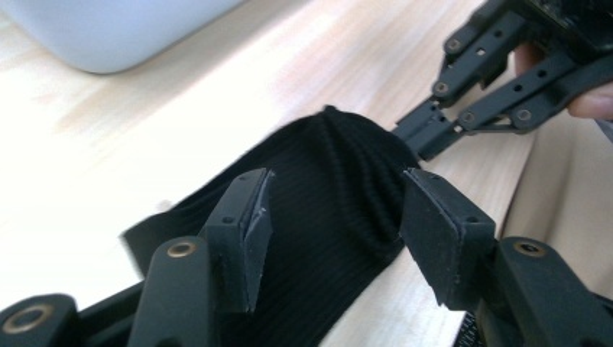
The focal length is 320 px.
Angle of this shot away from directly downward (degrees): 27
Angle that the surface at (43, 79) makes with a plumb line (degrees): 90
